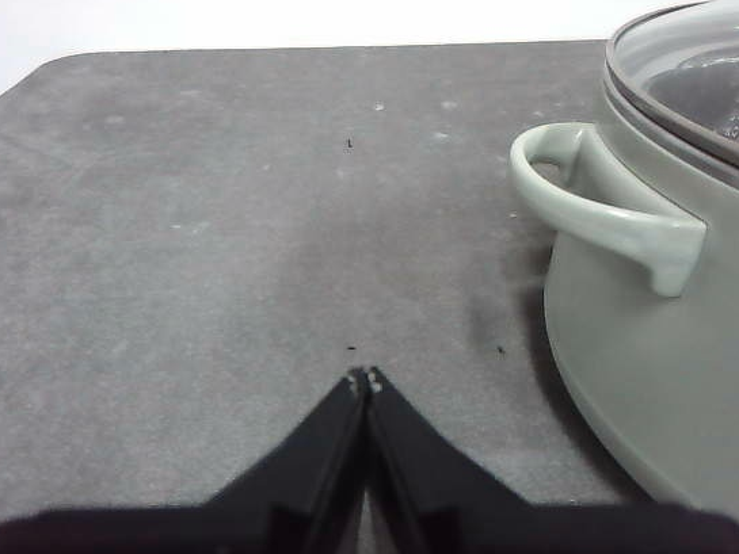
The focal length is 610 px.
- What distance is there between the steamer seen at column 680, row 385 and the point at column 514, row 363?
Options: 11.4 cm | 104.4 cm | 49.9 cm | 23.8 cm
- 11.4 cm
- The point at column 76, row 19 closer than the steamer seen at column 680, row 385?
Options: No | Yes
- No
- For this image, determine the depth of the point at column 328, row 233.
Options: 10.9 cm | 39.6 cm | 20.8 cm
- 39.6 cm
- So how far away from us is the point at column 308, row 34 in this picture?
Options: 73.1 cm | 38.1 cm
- 73.1 cm
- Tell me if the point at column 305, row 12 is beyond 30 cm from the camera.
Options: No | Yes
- Yes
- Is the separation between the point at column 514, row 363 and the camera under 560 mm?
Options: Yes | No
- Yes
